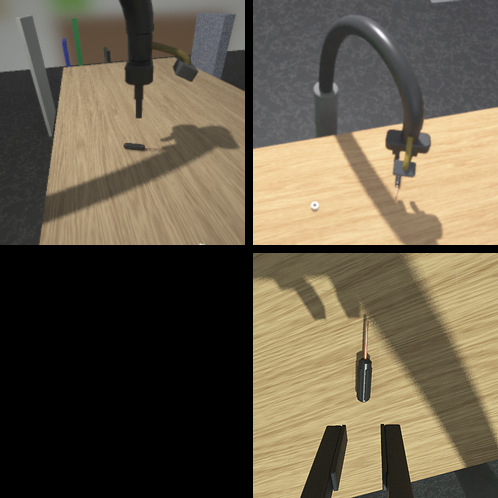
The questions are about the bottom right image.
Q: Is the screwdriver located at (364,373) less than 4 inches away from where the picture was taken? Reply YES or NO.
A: NO
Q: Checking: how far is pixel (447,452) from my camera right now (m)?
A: around 0.280 metres
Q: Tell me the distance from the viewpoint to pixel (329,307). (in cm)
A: around 18.8 centimetres
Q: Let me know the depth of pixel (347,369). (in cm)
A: around 21.7 centimetres
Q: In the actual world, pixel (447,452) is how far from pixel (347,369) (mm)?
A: around 204 millimetres
